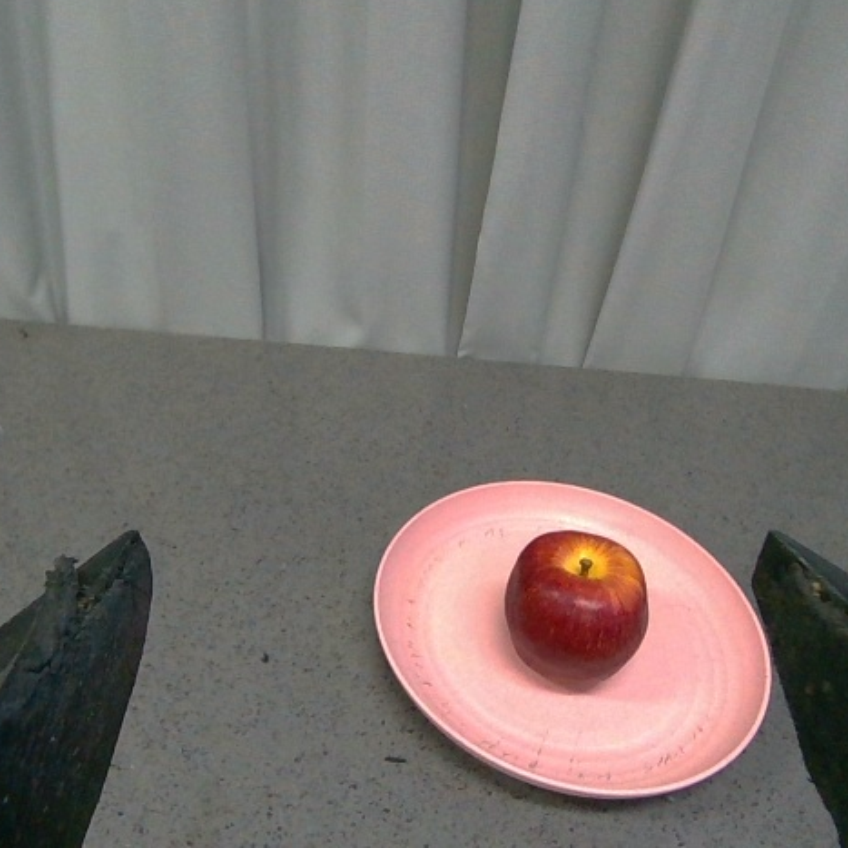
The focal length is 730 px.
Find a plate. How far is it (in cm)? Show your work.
Pixel: (680, 710)
Endpoints: (390, 548), (755, 731)
Size in pixels = sqrt((755 - 390)^2 + (731 - 548)^2) = 408 px
Real size: about 22.2 cm
Depth = focal length * real size / size in pixels = 730 * 22.2 / 408 = 39.7 cm
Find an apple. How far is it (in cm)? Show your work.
Pixel: (574, 592)
Endpoints: (576, 531), (576, 683)
Size in pixels = 683 - 531 = 152 px
Real size: about 8.2 cm
Depth = focal length * real size / size in pixels = 730 * 8.2 / 152 = 39.4 cm
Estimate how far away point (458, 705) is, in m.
0.392
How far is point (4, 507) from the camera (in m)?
0.521
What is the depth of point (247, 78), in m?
0.615
